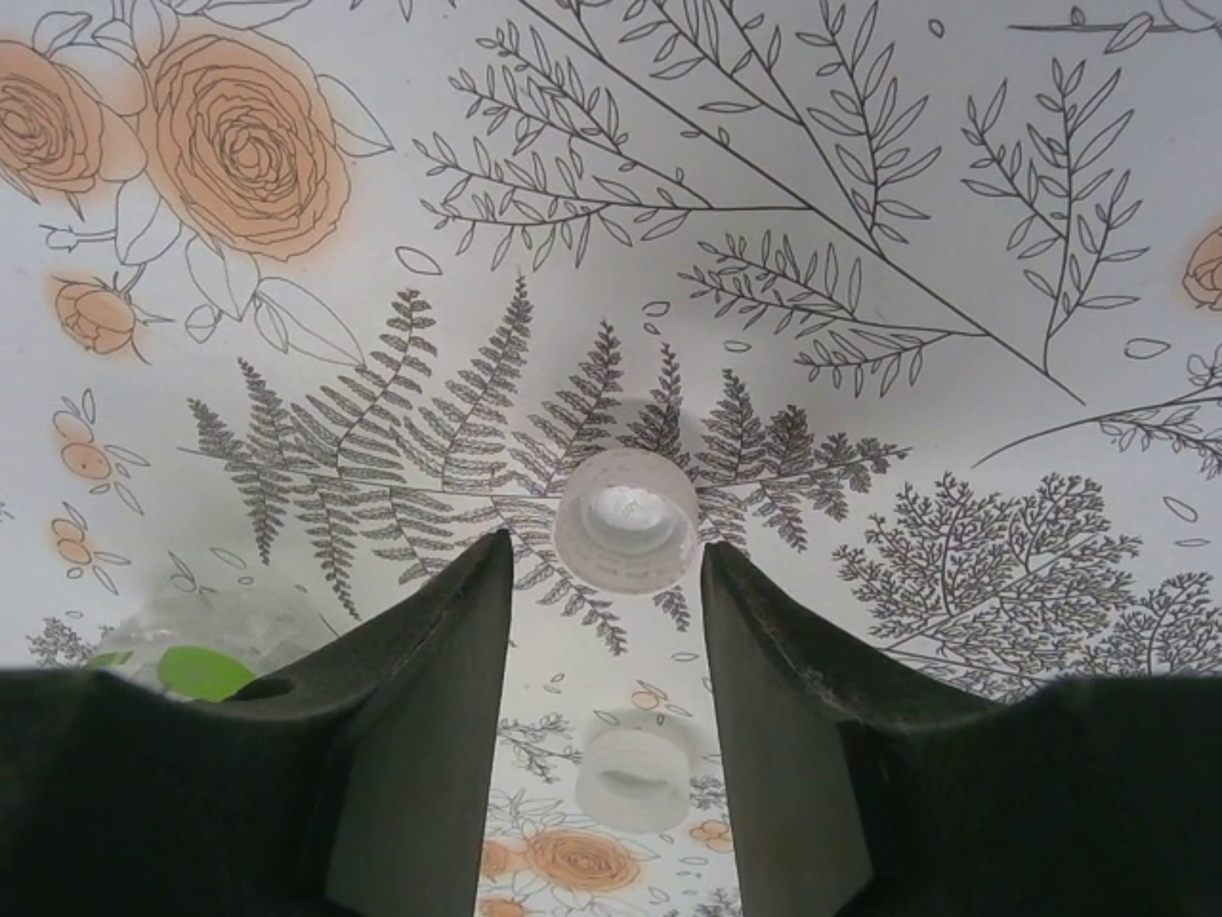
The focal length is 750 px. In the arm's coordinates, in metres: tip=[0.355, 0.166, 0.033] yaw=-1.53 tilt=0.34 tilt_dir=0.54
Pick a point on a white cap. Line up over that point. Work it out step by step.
White cap: at (627, 520)
Going straight down, the gripper lands at: (605, 552)
Gap right in the picture ≈ 0.003 m
Gap up in the picture ≈ 0.005 m
Picture right, in the arm's axes = (cos(yaw), sin(yaw)) = (cos(-1.53), sin(-1.53)) = (0.041, -0.999)
Picture up, in the arm's axes = (-sin(yaw), cos(yaw)) = (0.999, 0.041)
Move = gap right · picture right + gap up · picture up = 0.003 · (0.041, -0.999) + 0.005 · (0.999, 0.041) = (0.005, -0.003) m
Goal = tip + move = (0.355, 0.166) + (0.005, -0.003) = (0.360, 0.163) m
Distance to move = √(0.005² + (-0.003)²) = 0.006 m
Already lined up (within 0.02 m)? 0.006 < 0.02, so yes
